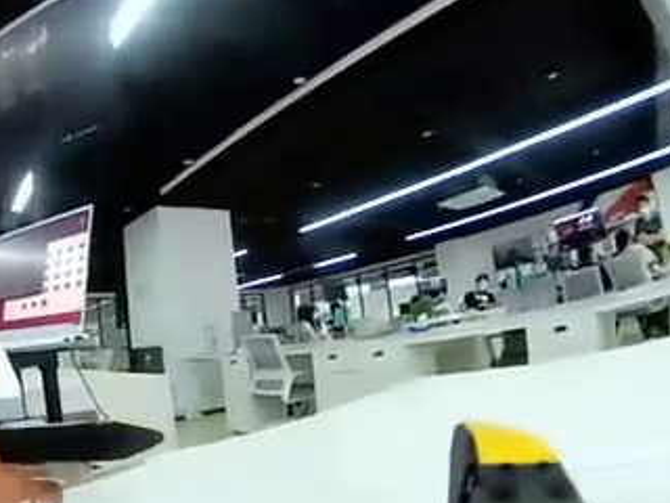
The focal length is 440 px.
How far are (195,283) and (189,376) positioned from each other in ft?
3.571

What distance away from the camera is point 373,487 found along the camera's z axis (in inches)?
15.11

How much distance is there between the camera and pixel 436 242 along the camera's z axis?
551.6 centimetres

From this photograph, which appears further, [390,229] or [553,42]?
[390,229]

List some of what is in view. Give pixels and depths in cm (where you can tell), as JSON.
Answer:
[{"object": "monitor", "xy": [32, 275], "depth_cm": 69.6}, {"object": "white table", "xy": [633, 413]}]

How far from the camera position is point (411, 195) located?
5575 millimetres

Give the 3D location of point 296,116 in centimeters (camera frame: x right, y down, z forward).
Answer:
(-31.5, -121.1, 385.6)

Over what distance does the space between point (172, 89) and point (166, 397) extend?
2.297 meters

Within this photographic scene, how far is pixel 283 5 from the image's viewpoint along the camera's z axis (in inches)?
97.88

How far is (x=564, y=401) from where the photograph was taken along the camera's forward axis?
53.7 centimetres

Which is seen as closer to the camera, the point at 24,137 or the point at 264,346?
the point at 24,137

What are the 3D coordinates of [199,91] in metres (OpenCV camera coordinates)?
(-1.006, -1.260, 3.176)

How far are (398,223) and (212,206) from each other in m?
2.360

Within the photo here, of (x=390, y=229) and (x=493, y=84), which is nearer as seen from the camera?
(x=493, y=84)

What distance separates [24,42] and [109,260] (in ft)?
16.905

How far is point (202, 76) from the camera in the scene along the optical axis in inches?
118.27

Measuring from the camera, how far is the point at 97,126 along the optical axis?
66.1cm

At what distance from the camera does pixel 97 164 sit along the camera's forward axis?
384.5 cm
